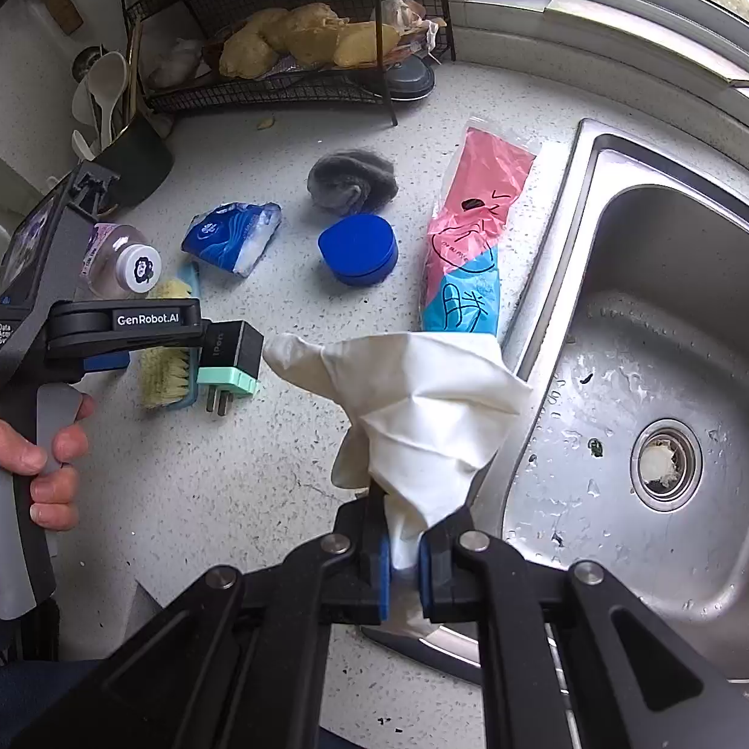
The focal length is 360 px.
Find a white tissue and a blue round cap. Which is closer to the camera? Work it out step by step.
White tissue: at (433, 403), depth ≈ 9.3 cm
Blue round cap: at (359, 248), depth ≈ 19.6 cm
Depths: 9.3 < 19.6
Closer: white tissue
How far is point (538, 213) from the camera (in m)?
0.210
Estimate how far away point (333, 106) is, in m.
0.277
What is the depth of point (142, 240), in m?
0.231
